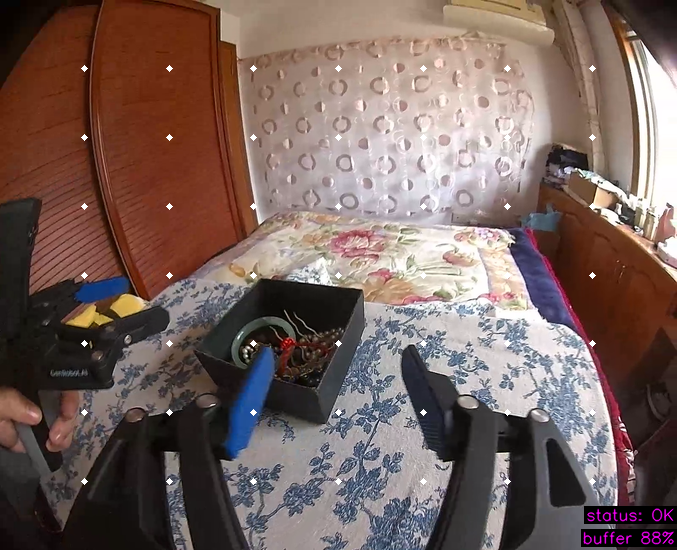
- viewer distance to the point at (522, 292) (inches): 29.8
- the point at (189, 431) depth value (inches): 2.5
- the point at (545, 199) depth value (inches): 56.2
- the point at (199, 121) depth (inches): 36.3
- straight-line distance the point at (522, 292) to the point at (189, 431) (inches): 38.9
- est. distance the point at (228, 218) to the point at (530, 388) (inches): 55.6
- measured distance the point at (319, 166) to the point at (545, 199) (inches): 72.8
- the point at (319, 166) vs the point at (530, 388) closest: point at (530, 388)
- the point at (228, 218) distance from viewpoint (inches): 50.4
